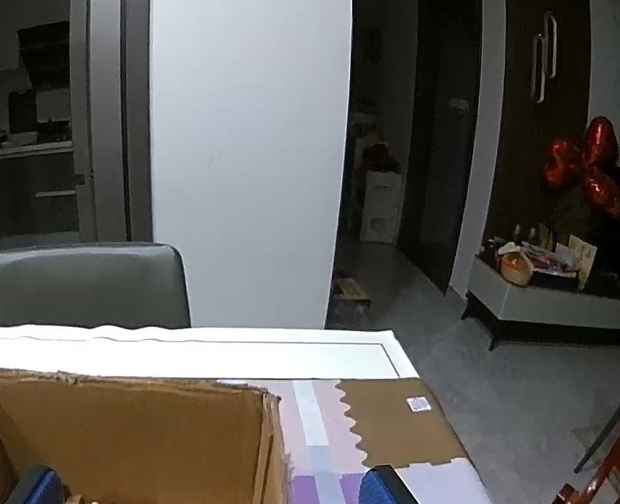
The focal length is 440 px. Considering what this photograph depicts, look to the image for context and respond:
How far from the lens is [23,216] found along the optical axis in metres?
2.987

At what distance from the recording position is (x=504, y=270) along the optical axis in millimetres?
2152

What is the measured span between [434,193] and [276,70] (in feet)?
7.003

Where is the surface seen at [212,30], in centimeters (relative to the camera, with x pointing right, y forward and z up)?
(-24.6, 118.4, 66.9)

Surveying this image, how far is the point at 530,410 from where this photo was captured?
1780 millimetres

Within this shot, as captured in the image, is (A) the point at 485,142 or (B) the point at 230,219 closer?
(B) the point at 230,219

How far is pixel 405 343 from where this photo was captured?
7.183ft

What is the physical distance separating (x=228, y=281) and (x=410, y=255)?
232.5 centimetres

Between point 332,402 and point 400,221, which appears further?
point 400,221

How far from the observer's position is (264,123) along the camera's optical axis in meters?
1.311

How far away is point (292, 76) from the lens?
1.279 m

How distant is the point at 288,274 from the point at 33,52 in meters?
2.942

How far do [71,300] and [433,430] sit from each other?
570mm

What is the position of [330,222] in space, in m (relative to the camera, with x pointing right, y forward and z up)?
(0.070, 1.455, 0.098)

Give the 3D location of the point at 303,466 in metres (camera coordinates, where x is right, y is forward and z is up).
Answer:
(-0.001, 0.415, -0.215)

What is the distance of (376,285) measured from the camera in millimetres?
2875

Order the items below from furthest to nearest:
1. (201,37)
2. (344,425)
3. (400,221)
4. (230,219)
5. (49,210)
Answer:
(400,221) > (49,210) > (230,219) > (201,37) > (344,425)

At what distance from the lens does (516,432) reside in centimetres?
162.1

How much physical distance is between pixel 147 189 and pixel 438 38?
265.3 cm

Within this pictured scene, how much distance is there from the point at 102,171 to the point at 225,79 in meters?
0.542

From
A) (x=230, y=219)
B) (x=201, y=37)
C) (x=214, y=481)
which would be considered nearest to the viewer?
(x=214, y=481)

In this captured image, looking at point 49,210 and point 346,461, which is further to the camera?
point 49,210

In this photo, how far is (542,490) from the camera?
4.327 ft
